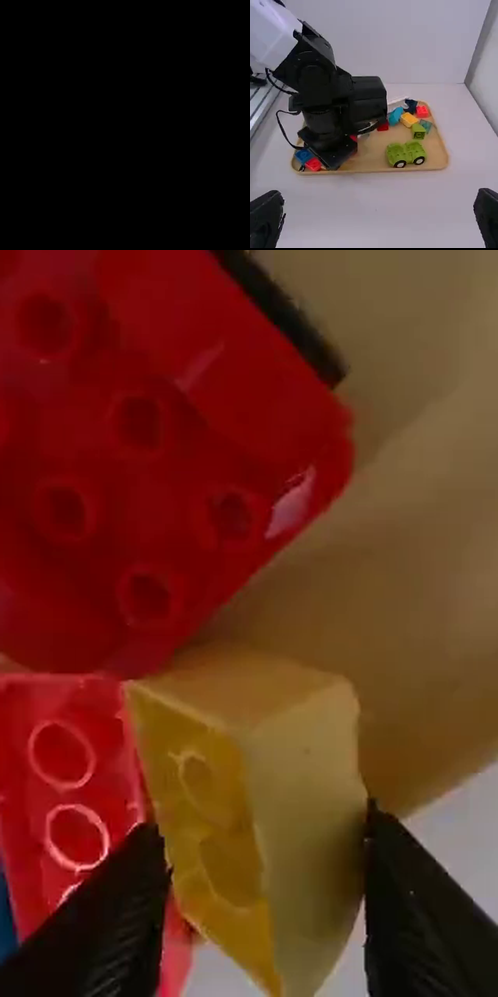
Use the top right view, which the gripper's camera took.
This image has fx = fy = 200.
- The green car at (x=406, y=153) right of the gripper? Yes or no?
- yes
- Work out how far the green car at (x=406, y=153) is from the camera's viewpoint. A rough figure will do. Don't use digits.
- forty-eight centimetres
